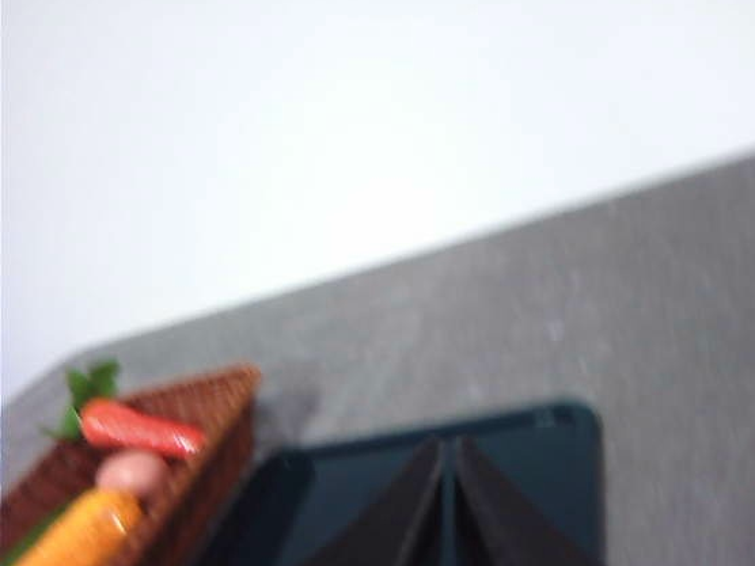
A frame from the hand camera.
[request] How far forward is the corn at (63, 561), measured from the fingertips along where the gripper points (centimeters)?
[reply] 20.7
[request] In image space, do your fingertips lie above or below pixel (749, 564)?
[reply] above
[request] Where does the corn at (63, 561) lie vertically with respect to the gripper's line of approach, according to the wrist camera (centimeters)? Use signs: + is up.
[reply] -22.6
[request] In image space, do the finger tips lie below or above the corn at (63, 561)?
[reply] above
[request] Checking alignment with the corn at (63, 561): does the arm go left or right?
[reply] left
